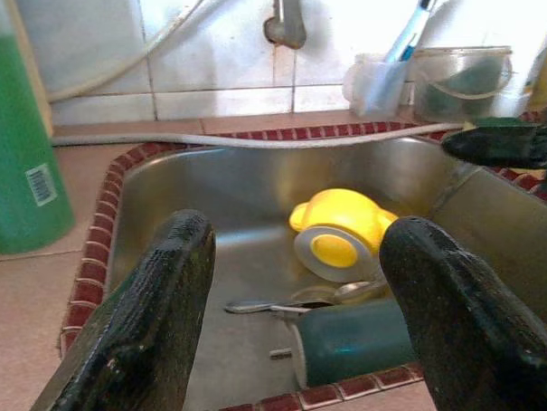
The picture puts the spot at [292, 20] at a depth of 0.395m.
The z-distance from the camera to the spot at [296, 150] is 0.450m.
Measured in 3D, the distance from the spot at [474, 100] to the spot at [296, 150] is 0.227m.
